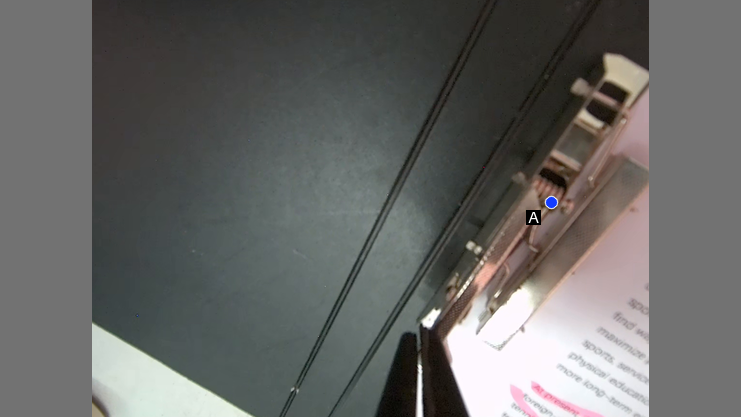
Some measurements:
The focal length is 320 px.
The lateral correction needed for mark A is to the right.
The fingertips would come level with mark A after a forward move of 0.01 meters.
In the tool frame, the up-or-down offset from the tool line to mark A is 0.04 meters up.
